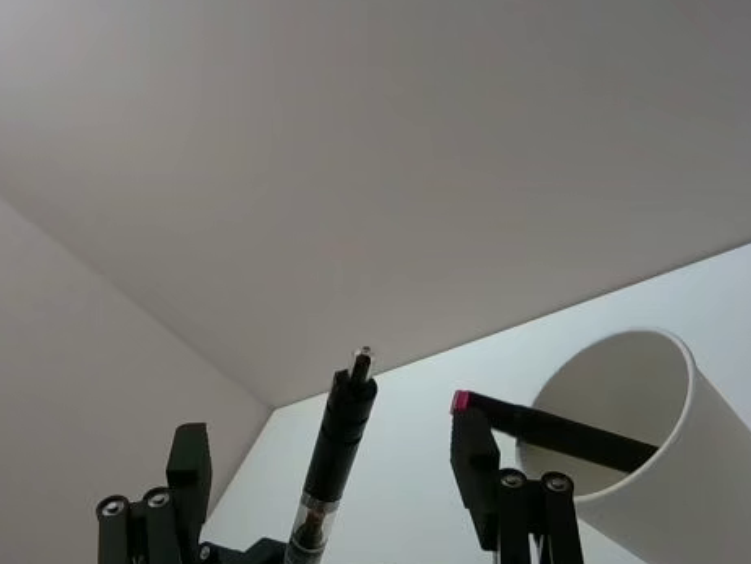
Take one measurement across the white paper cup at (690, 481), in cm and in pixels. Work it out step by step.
Actual size: about 6.8 cm
Endpoints: (625, 547), (745, 428)
Size in the image = sqrt((745 - 625)^2 + (547 - 428)^2) = 169 px
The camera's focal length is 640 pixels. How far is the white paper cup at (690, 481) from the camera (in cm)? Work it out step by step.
Depth = focal length * actual size / size in the image = 640 * 6.8 / 169 = 25.8 cm
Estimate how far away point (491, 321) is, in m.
0.624
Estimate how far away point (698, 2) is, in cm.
35.0
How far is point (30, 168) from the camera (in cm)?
78.8
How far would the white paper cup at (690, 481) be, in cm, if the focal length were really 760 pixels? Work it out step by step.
Depth = focal length * actual size / size in the image = 760 * 6.8 / 169 = 30.6 cm
